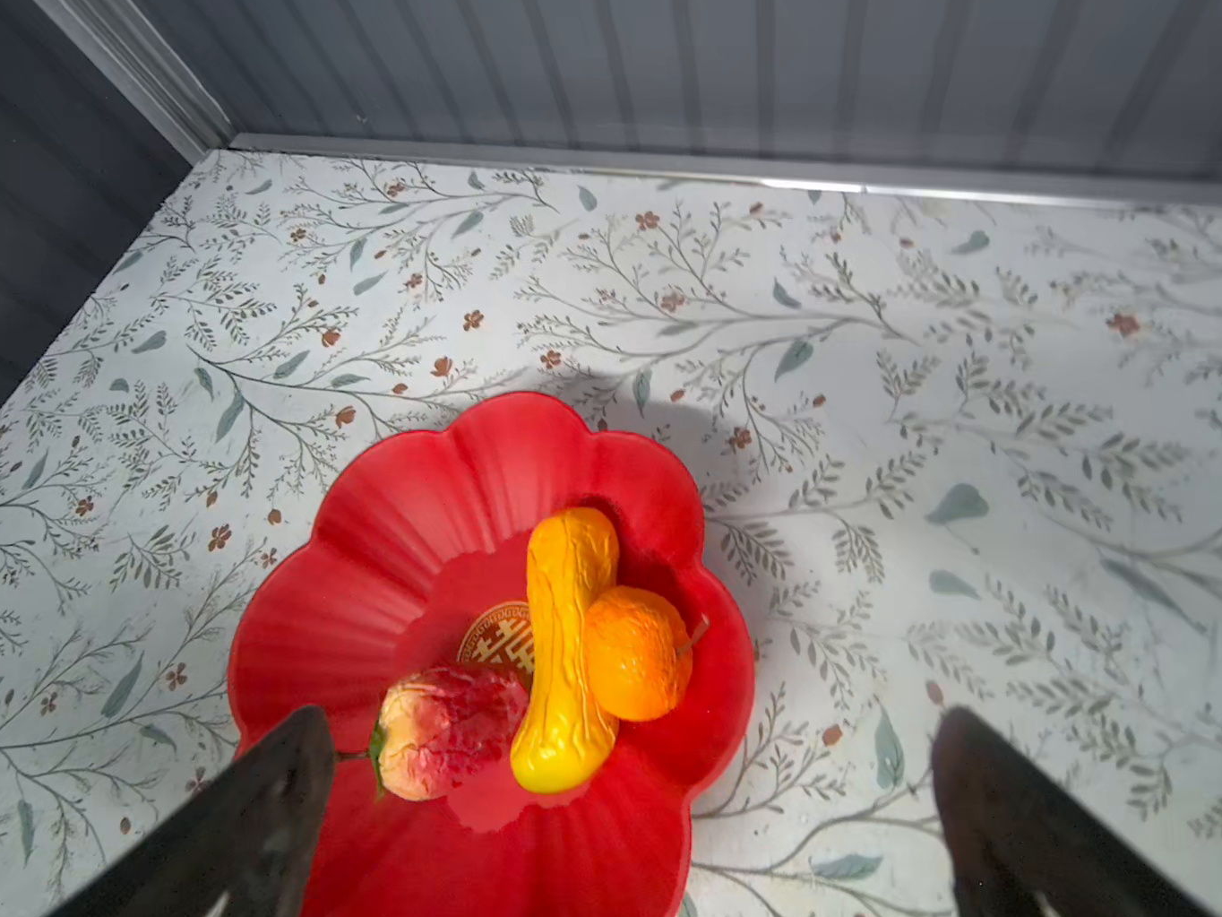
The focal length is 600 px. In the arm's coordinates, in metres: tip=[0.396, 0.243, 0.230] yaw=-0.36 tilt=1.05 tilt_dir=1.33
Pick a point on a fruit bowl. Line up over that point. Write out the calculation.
Fruit bowl: pixel (482, 869)
Where the gripper would land: (717, 784)
Gap right in the picture ≈ -0.109 m
Gap up in the picture ≈ -0.027 m
Picture right, in the arm's axes = (cos(yaw), sin(yaw)) = (cos(-0.36), sin(-0.36)) = (0.936, -0.352)
Picture up, in the arm's axes = (-sin(yaw), cos(yaw)) = (0.352, 0.936)
Move = gap right · picture right + gap up · picture up = -0.109 · (0.936, -0.352) + (-0.027) · (0.352, 0.936) = (-0.112, 0.013) m
New position = tip + move = (0.396, 0.243) + (-0.112, 0.013) = (0.284, 0.256) m
Distance to move = √((-0.112)² + 0.013²) = 0.113 m
Lined up before the move (within 0.02 m)? 0.113 ≥ 0.02, so no
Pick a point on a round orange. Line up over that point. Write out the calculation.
Round orange: pixel (638, 652)
Where the gripper would land: (717, 784)
Gap right in the picture ≈ -0.028 m
Gap up in the picture ≈ 0.044 m
Picture right, in the arm's axes = (cos(yaw), sin(yaw)) = (cos(-0.36), sin(-0.36)) = (0.936, -0.352)
Picture up, in the arm's axes = (-sin(yaw), cos(yaw)) = (0.352, 0.936)
Move = gap right · picture right + gap up · picture up = -0.028 · (0.936, -0.352) + 0.044 · (0.352, 0.936) = (-0.011, 0.051) m
New position = tip + move = (0.396, 0.243) + (-0.011, 0.051) = (0.385, 0.294) m
Distance to move = √((-0.011)² + 0.051²) = 0.052 m
Lined up before the move (within 0.02 m)? 0.052 ≥ 0.02, so no
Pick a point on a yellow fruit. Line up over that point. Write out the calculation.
Yellow fruit: pixel (566, 738)
Where the gripper would land: (717, 784)
Gap right in the picture ≈ -0.063 m
Gap up in the picture ≈ 0.017 m
Picture right, in the arm's axes = (cos(yaw), sin(yaw)) = (cos(-0.36), sin(-0.36)) = (0.936, -0.352)
Picture up, in the arm's axes = (-sin(yaw), cos(yaw)) = (0.352, 0.936)
Move = gap right · picture right + gap up · picture up = -0.063 · (0.936, -0.352) + 0.017 · (0.352, 0.936) = (-0.053, 0.038) m
New position = tip + move = (0.396, 0.243) + (-0.053, 0.038) = (0.343, 0.281) m
Distance to move = √((-0.053)² + 0.038²) = 0.065 m
Lined up before the move (within 0.02 m)? 0.065 ≥ 0.02, so no
